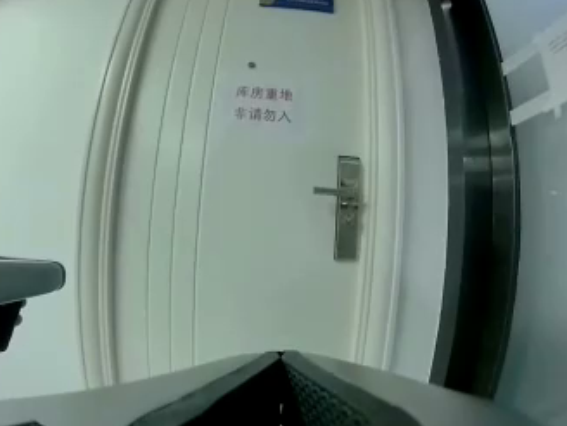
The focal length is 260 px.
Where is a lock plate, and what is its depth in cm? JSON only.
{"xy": [344, 208], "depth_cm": 81.1}
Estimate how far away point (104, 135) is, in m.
0.752
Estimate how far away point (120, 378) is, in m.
0.759
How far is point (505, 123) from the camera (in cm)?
66.9
